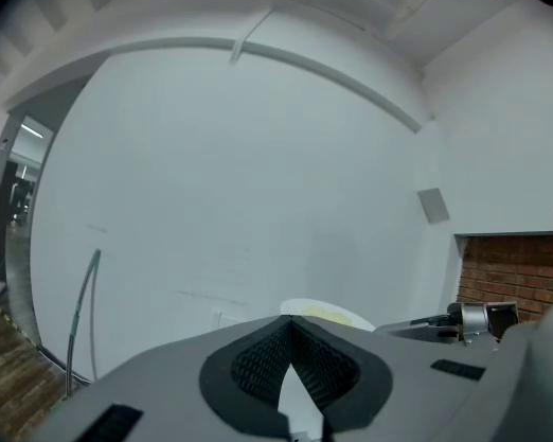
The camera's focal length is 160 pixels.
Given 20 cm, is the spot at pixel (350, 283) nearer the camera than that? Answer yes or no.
No.
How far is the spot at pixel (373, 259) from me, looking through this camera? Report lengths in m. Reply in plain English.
The estimated depth of the spot at pixel (373, 259) from the camera is 0.642 m.
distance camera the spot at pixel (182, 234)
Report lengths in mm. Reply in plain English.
The z-distance from the camera to the spot at pixel (182, 234) is 525 mm.
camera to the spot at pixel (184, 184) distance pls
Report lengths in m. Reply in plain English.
In camera coordinates, the spot at pixel (184, 184) has a depth of 0.544 m.
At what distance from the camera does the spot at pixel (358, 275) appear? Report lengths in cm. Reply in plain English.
The camera is separated from the spot at pixel (358, 275) by 62.0 cm.
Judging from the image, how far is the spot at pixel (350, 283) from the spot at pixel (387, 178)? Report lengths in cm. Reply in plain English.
The spot at pixel (350, 283) and the spot at pixel (387, 178) sit about 56.2 cm from each other.
